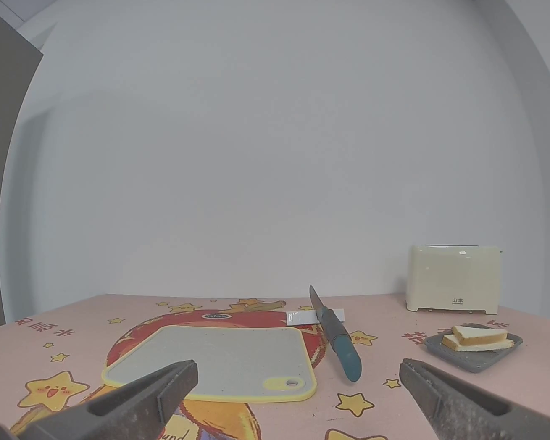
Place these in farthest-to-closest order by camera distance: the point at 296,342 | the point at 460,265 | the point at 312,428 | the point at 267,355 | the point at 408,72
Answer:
1. the point at 408,72
2. the point at 460,265
3. the point at 296,342
4. the point at 267,355
5. the point at 312,428

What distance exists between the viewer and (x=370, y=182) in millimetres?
677

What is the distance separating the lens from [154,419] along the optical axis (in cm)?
5.3

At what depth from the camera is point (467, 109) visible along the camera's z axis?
73.6cm

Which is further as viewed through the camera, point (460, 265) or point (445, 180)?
point (445, 180)

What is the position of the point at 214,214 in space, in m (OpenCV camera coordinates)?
(-0.178, -0.018, 0.656)

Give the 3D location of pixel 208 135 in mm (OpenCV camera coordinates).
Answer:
(-211, -272, 686)

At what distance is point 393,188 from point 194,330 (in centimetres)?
69.9

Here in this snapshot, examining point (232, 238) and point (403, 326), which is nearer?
point (403, 326)

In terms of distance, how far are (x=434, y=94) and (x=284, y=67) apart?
0.615m

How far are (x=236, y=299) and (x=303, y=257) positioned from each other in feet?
0.771

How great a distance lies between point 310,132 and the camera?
2.282 ft

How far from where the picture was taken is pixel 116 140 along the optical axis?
2.234 feet

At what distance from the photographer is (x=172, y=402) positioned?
0.066 m

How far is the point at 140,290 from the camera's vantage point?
2.043 ft

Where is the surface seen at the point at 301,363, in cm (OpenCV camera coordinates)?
(3.1, 18.1, 24.1)

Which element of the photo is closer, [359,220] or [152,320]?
[152,320]

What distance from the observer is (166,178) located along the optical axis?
2.195 feet

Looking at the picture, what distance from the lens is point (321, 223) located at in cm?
65.6

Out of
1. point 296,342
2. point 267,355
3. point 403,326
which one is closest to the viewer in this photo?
point 267,355

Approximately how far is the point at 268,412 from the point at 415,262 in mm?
457

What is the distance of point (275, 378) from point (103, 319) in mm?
413

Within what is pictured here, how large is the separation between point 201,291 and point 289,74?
779mm
